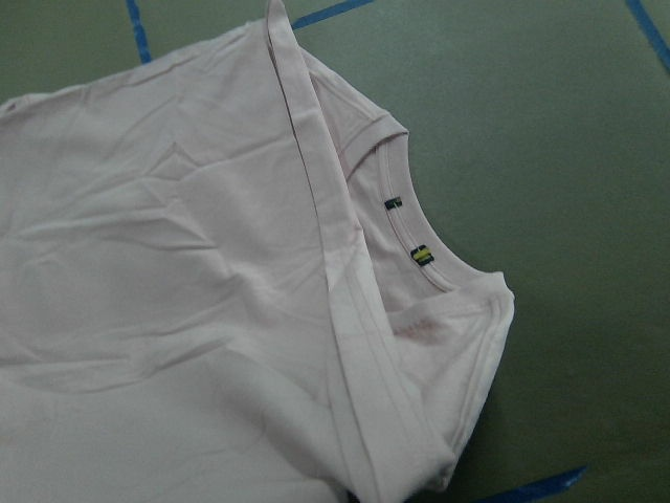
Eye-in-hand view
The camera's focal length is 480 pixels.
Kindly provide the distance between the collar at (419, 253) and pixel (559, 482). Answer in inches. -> ~6.6 inches
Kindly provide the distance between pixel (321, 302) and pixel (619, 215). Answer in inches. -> ~8.5 inches
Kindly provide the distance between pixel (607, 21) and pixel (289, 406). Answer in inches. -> ~14.7 inches
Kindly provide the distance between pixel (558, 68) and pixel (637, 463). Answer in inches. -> ~11.1 inches
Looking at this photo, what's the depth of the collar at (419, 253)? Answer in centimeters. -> Somewhere near 34.2 centimeters.
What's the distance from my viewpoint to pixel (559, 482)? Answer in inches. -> Pixel (559, 482) sits about 11.7 inches away.
